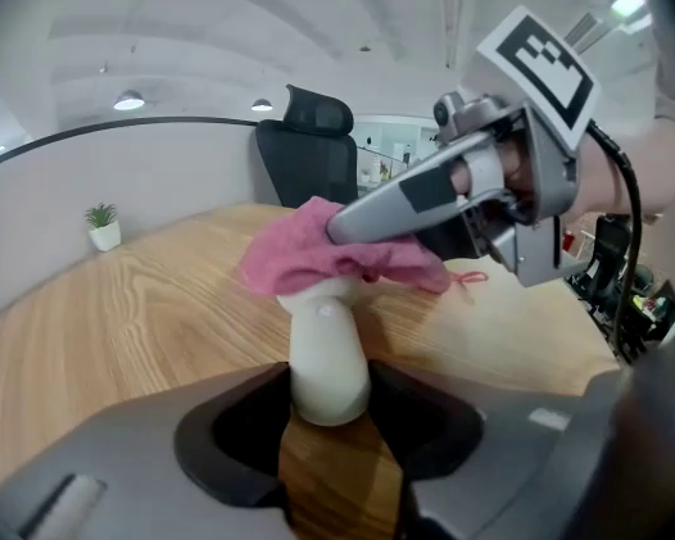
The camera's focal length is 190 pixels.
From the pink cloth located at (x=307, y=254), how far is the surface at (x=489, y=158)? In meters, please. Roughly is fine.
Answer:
about 0.12 meters
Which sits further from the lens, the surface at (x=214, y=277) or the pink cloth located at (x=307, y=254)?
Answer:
the surface at (x=214, y=277)
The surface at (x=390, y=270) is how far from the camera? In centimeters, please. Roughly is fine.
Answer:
about 13 centimeters
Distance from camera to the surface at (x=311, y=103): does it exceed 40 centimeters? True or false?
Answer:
true
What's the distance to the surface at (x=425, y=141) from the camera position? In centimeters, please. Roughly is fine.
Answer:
about 404 centimeters
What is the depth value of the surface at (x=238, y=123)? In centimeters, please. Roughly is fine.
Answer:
about 45 centimeters
